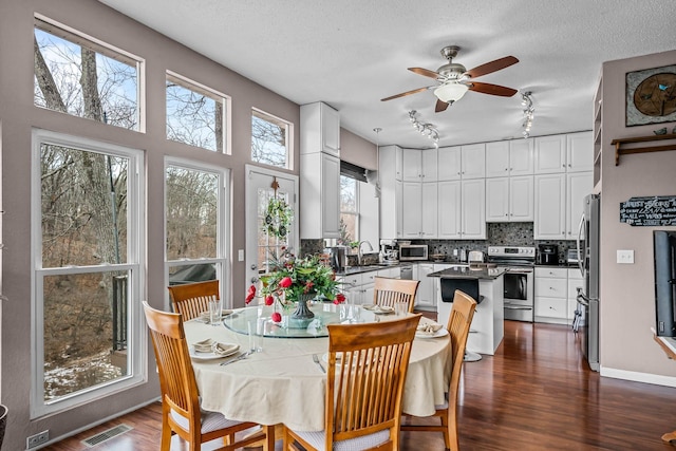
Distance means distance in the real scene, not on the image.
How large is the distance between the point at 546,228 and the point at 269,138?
4372 millimetres

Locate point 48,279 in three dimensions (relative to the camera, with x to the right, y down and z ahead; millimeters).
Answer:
(-1809, 336, 2527)

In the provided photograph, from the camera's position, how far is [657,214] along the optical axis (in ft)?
11.4

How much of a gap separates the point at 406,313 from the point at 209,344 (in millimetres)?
1095

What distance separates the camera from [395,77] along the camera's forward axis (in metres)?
3.98

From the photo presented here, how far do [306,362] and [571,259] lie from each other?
5.36 meters

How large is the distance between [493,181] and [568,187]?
107cm

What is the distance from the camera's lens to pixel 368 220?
6.91 m

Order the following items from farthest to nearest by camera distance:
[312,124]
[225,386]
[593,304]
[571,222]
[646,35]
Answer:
[571,222] → [312,124] → [593,304] → [646,35] → [225,386]

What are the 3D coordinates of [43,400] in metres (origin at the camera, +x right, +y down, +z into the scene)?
(-1.80, 1.07, 2.48)

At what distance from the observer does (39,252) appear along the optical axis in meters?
2.46

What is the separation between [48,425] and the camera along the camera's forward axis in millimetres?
2453

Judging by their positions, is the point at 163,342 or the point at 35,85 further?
the point at 35,85

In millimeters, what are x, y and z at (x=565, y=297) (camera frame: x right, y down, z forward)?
(3231, 1020, 5750)

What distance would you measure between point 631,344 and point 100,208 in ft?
14.7

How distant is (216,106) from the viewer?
3.82m

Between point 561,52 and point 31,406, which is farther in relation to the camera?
point 561,52

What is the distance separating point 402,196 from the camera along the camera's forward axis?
703 cm

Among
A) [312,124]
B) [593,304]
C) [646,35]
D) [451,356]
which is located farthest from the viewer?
[312,124]

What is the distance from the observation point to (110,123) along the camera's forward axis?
2893 mm

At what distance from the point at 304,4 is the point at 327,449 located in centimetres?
265

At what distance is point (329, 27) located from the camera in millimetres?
3061

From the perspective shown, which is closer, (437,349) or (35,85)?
(437,349)
